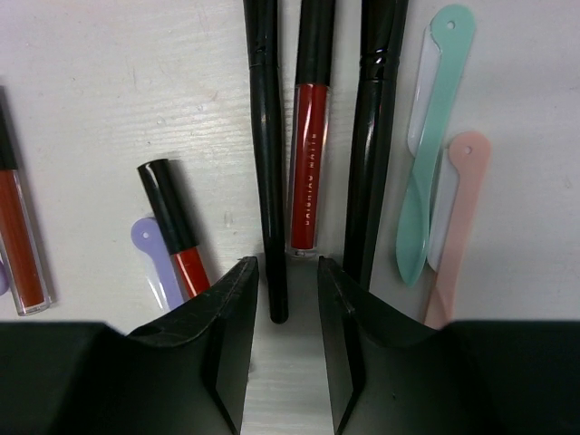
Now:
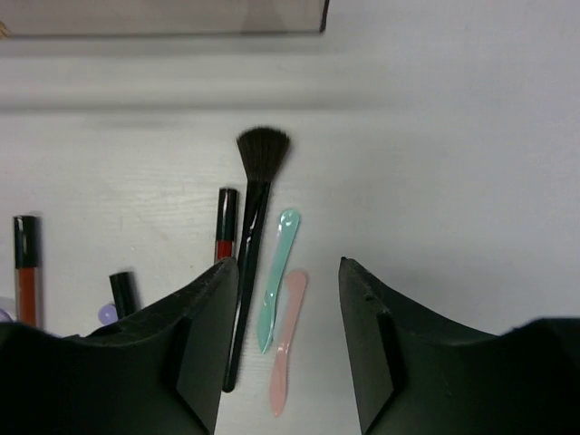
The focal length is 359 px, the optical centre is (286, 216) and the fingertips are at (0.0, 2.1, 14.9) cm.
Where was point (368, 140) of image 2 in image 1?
out of view
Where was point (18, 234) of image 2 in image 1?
out of view
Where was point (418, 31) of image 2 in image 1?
out of view
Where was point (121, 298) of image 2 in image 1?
[164, 206]
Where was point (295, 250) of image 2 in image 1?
[465, 95]
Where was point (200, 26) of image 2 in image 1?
out of view
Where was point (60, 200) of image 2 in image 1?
[30, 54]
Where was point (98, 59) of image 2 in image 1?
out of view
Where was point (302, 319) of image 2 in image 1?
[478, 221]
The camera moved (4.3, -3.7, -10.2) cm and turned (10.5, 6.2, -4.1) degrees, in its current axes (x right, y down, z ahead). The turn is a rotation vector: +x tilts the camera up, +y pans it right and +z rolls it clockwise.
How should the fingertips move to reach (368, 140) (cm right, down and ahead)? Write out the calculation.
In image 1: out of view, so can't triangulate
Depth by eye ≈ 25.2 cm
Right of the camera = (x - centre x) * depth / focal length = (368 - 286) * 25.2 / 359 = 5.8 cm
Down from the camera = (y - centre y) * depth / focal length = (140 - 216) * 25.2 / 359 = -5.3 cm
From the fingertips = (right, down, depth) - fingertips = (5.8, -5.3, 25.2) - (0.0, 2.1, 14.9) = (5.8, -7.4, 10.3) cm
Between the fingers? no
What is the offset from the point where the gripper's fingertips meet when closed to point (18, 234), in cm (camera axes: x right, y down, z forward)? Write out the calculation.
In image 1: out of view, so can't triangulate
Depth by eye ≈ 24.7 cm
Right of the camera ≈ -18.8 cm
Down from the camera ≈ 1.3 cm
From the fingertips = (right, down, depth) - fingertips = (-18.8, 1.3, 24.7) - (0.0, 2.1, 14.9) = (-18.8, -0.8, 9.8) cm
Between the fingers? no
